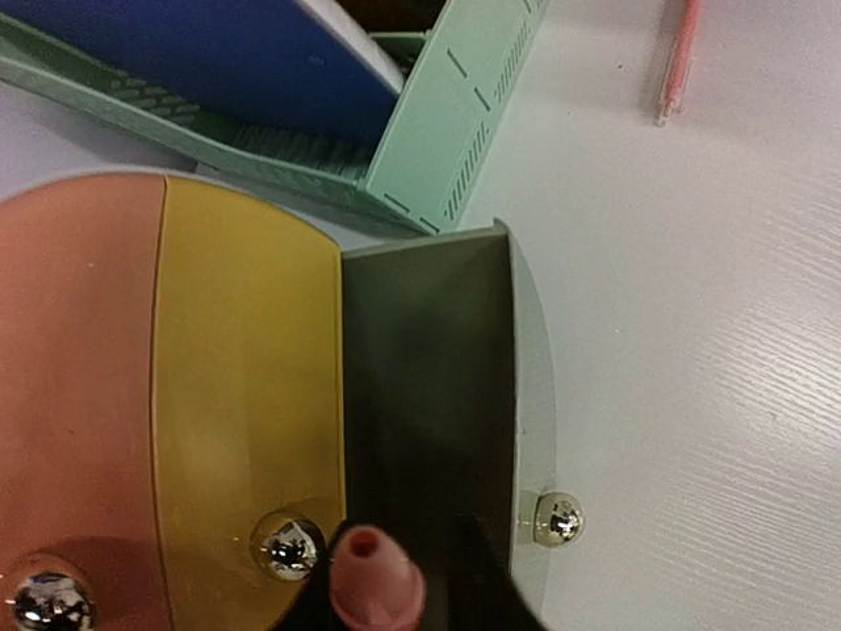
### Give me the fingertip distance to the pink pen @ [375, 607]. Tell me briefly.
The straight-line distance between the gripper tips and the pink pen @ [375, 607] is 2.9cm.

